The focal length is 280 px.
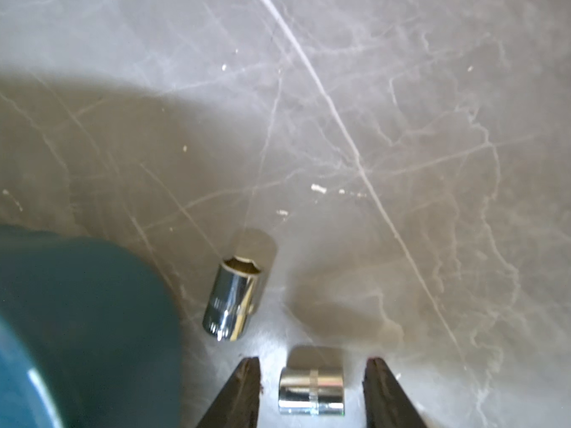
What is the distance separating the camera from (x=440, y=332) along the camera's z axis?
11.3 cm

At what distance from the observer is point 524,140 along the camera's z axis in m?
0.103

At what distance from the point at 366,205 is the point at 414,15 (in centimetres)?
7.1

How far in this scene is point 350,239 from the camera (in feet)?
0.380

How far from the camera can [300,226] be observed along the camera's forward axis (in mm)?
118

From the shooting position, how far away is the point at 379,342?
0.117 metres

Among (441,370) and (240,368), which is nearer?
(240,368)

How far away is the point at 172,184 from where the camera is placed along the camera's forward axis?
0.126m

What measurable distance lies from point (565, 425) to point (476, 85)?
13.2cm

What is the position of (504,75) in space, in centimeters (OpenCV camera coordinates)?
(8.4, -4.9, 10.3)

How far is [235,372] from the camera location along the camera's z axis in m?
0.086

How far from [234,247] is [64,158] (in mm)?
86

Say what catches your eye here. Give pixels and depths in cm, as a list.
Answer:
- box wall (69, 307): 7.9 cm
- socket (312, 391): 11.5 cm

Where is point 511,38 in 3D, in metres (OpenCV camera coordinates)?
(0.086, -0.062, 0.102)

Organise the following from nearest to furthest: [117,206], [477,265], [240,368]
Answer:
[240,368]
[477,265]
[117,206]

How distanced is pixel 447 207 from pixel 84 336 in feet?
0.410

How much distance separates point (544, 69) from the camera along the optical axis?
101 mm

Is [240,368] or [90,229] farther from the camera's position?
[90,229]
